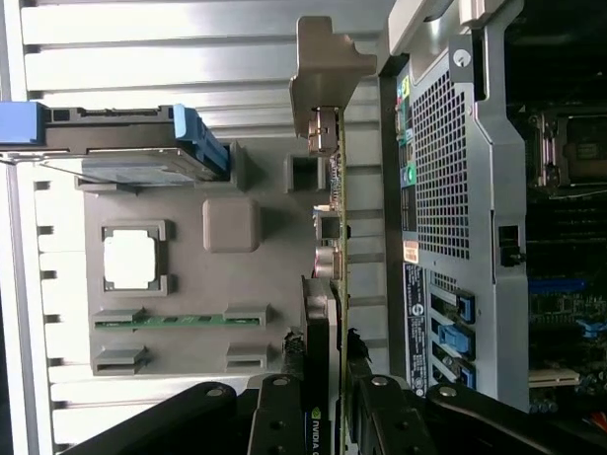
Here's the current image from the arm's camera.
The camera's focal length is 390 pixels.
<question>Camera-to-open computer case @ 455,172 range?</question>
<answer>Depth: 22 cm.</answer>
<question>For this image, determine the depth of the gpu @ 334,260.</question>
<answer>Approximately 15 cm.</answer>
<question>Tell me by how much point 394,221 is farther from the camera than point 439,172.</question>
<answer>by 9 cm</answer>
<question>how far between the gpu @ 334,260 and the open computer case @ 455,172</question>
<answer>Best guess: 11 cm.</answer>
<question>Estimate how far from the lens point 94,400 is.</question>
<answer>I'd say 35 cm.</answer>
